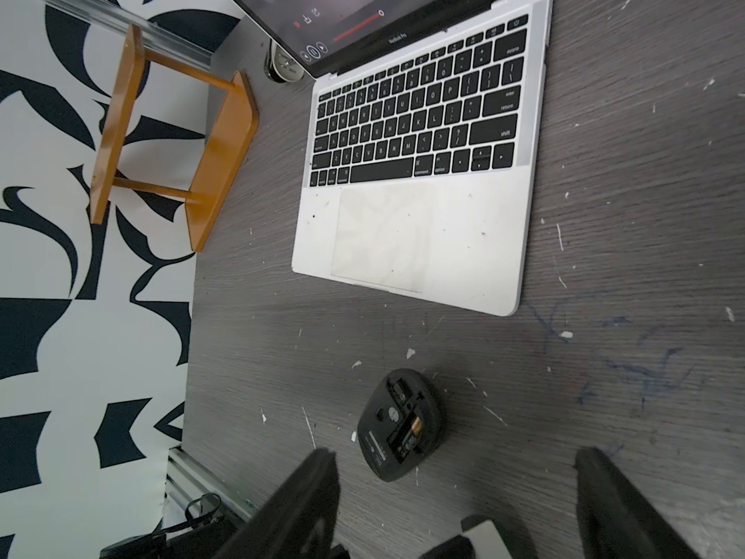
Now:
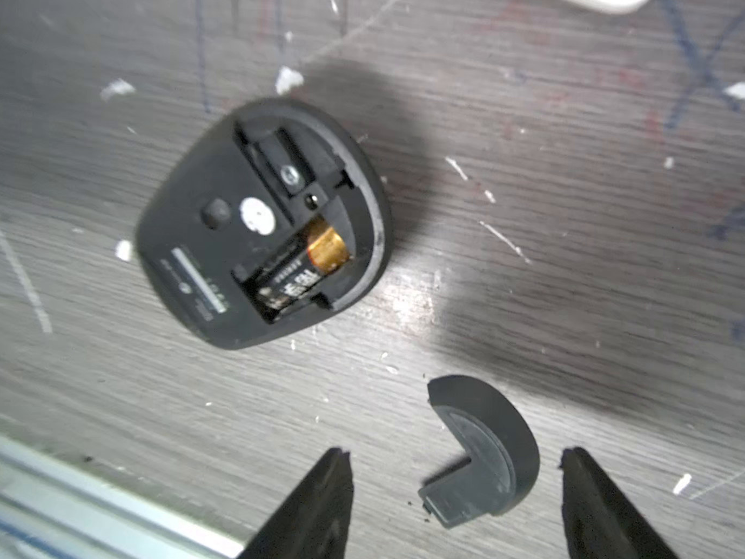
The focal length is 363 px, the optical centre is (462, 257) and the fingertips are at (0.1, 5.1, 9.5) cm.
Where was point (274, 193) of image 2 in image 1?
[398, 404]
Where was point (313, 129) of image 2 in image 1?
[410, 377]
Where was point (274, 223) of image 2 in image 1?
[398, 416]
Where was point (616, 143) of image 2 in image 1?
[527, 363]
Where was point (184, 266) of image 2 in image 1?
[372, 438]
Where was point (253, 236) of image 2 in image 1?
[392, 422]
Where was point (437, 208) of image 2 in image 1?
[466, 401]
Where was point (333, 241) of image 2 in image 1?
[419, 422]
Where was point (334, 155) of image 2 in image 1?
[417, 387]
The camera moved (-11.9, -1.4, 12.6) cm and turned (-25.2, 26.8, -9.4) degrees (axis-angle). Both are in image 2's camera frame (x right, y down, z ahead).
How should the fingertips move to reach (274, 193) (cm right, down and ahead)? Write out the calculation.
Same point in image 1: (398, 404)
Lens distortion: small
With the camera's turn undone = (398, 404) rotated by (25.2, -26.8, 9.4) degrees = (188, 218)
Shift in x = 188 − 274 = -86 px
Pixels from centre = 188 − 462 = -274 px
Depth = (focal length × move right − pixels from centre × move ahead) ÷ shift = (363 × (-11.9) − (-274) × 12.6) ÷ (-86) = (-4319.7 − (-3452.4)) ÷ (-86) = -867.3 ÷ (-86) = 10.1 cm
Right of the camera = (x − centre x) × depth ÷ focal length = (274 − 462) × 10.1 ÷ 363 = -5.2 cm
Down from the camera = (y − centre y) × depth ÷ focal length = (193 − 257) × 10.1 ÷ 363 = -1.8 cm
Offset = (right, down, depth) − fingertips = (-5.2, -1.8, 10.1) − (0.1, 5.1, 9.5) = (-5.3, -6.9, 0.6) cm
Would closing now pinch that exact spot? no
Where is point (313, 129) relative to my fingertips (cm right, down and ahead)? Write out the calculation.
Same point in image 1: (410, 377)
Lens distortion: small
With the camera's turn undone = (410, 377) rotated by (25.2, -26.8, 9.4) degrees = (204, 190)
Shift in x = 204 − 313 = -109 px
Pixels from centre = 204 − 462 = -258 px
Depth = (focal length × move right − pixels from centre × move ahead) ÷ shift = (363 × (-11.9) − (-258) × 12.6) ÷ (-109) = (-4319.7 − (-3250.8)) ÷ (-109) = -1068.9 ÷ (-109) = 9.8 cm
Right of the camera ≈ -4.0 cm
Down from the camera ≈ -3.2 cm
Offset = (right, down, depth) − fingertips = (-4.0, -3.2, 9.8) − (0.1, 5.1, 9.5) = (-4.1, -8.3, 0.3) cm
Would closing now pinch that exact spot? no
